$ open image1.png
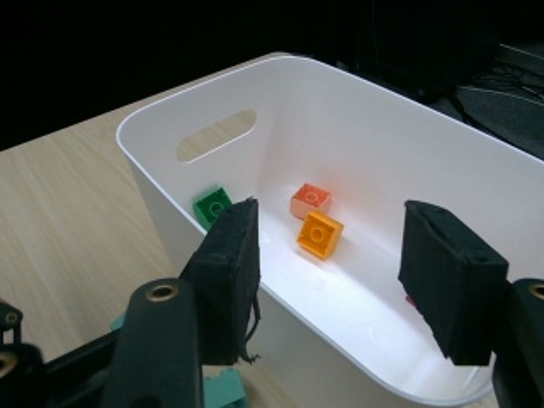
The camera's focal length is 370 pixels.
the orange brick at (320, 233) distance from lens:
33.8 centimetres
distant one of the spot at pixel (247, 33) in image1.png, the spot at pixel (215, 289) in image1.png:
the spot at pixel (247, 33) in image1.png
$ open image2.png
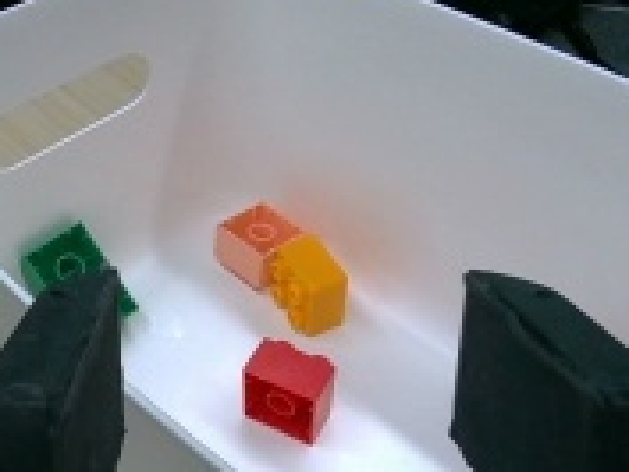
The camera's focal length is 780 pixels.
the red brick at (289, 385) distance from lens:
29.5 centimetres
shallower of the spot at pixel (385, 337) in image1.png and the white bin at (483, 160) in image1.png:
the white bin at (483, 160) in image1.png
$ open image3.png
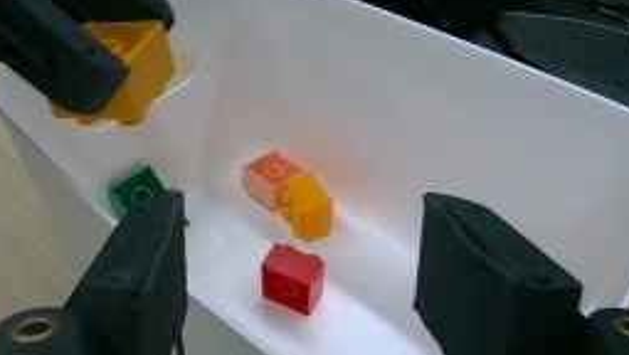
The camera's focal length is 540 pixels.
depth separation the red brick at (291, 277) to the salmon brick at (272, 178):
6.5 centimetres
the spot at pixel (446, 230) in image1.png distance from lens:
8.0 centimetres
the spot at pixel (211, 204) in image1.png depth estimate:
34.1 centimetres
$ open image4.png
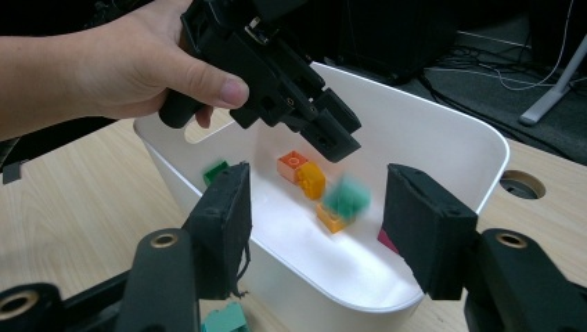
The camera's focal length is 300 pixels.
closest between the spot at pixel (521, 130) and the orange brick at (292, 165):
the orange brick at (292, 165)
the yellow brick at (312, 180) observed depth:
34.3 centimetres
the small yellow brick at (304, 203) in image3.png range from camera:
33.9 centimetres
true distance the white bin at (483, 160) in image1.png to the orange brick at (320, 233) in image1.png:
15.0 centimetres
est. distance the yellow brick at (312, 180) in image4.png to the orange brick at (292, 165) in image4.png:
4.0 centimetres
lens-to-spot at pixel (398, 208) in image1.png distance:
32.3 centimetres
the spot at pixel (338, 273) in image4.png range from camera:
29.3 centimetres
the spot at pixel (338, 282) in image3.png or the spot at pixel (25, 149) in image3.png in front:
the spot at pixel (25, 149) in image3.png
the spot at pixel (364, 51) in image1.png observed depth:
178.3 centimetres
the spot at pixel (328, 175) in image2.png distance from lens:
35.4 centimetres
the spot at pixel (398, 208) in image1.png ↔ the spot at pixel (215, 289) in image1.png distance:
28.1 centimetres
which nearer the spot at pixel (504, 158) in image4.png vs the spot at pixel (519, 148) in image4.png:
the spot at pixel (504, 158) in image4.png
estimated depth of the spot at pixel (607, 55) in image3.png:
180.6 centimetres
